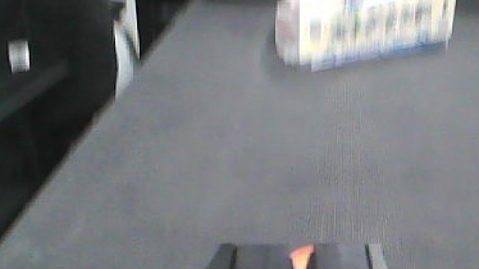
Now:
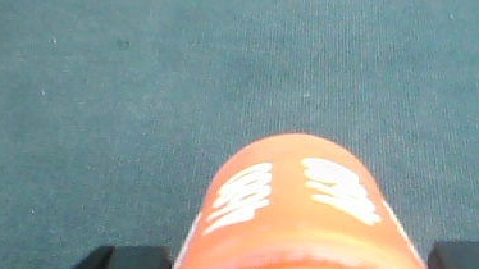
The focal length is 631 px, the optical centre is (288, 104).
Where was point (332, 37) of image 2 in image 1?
[360, 164]
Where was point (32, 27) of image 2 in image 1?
[140, 157]
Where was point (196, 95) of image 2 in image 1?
[259, 194]
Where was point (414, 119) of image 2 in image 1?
[426, 211]
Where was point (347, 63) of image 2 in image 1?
[373, 179]
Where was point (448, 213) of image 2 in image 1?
[456, 266]
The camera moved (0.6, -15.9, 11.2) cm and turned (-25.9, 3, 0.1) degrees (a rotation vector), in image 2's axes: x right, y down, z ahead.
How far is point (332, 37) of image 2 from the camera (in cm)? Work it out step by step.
In image 1: (360, 164)
Lens distortion: small
Without the rotation = (360, 164) rotated by (25.9, -3, -0.1) degrees = (329, -131)
Shift in y = -131 - 37 = -168 px
Pixels from centre = -131 - 104 = -235 px
Depth = (focal length * move down - pixels from centre * move ahead) / shift = (631 * (-15.9) - (-235) * 11.2) / (-168) = (-10032.9 - (-2632)) / (-168) = -7400.9 / (-168) = 44.1 cm
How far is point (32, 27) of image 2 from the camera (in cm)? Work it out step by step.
In image 1: (140, 157)
Lens distortion: small
Without the rotation = (140, 157) rotated by (25.9, -3, -0.1) degrees = (92, -141)
Shift in y = -141 - 27 = -168 px
Pixels from centre = -141 - 104 = -245 px
Depth = (focal length * move down - pixels from centre * move ahead) / shift = (631 * (-15.9) - (-245) * 11.2) / (-168) = (-10032.9 - (-2744)) / (-168) = -7288.9 / (-168) = 43.4 cm
